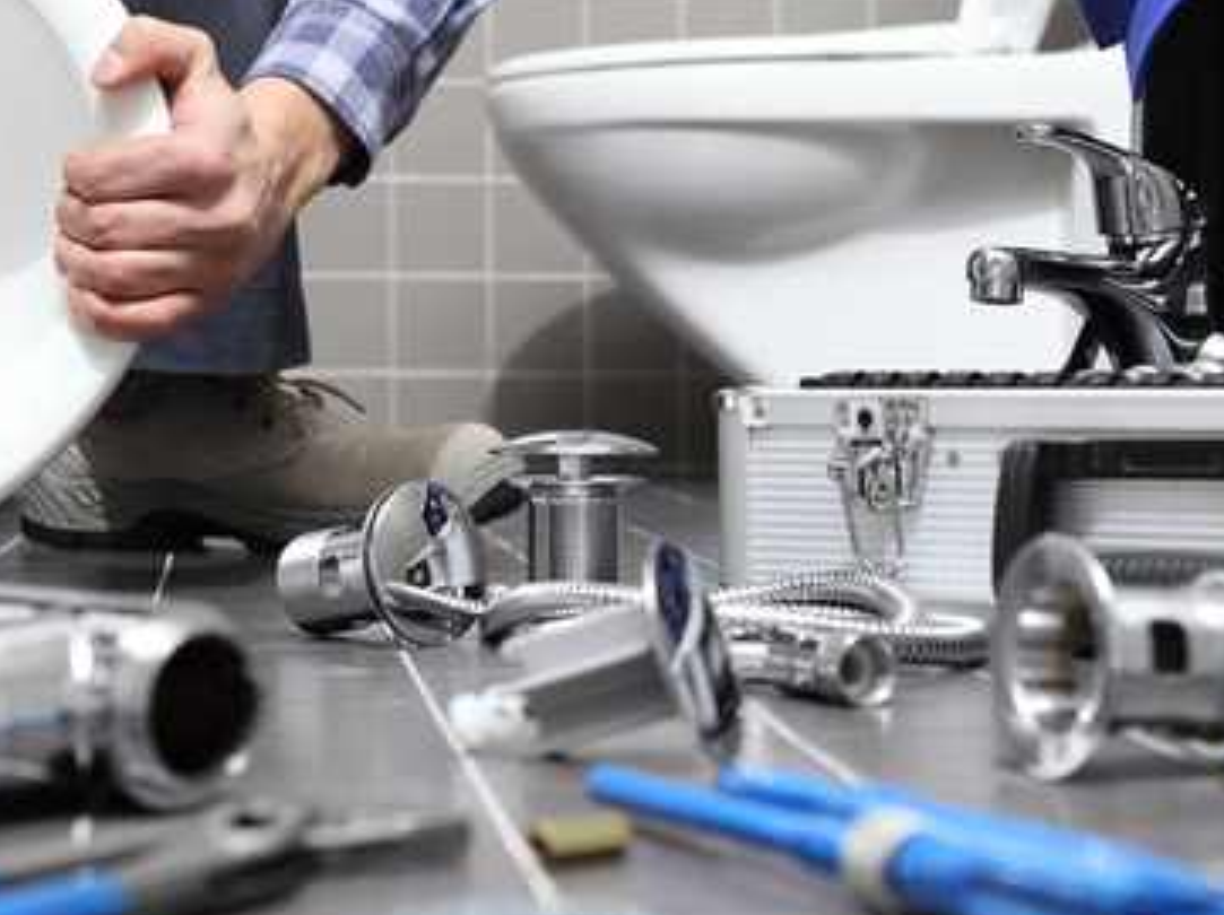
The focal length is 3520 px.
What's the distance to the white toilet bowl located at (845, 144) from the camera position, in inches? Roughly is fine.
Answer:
Approximately 92 inches.
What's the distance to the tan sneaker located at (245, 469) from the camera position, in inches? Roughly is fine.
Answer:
Approximately 73 inches.
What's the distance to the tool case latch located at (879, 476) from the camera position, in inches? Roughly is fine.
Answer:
Approximately 60 inches.
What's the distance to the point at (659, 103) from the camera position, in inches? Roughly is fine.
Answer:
Approximately 93 inches.
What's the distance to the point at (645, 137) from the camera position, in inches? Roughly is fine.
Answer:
Approximately 93 inches.
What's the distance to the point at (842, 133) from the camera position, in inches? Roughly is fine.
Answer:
Approximately 92 inches.
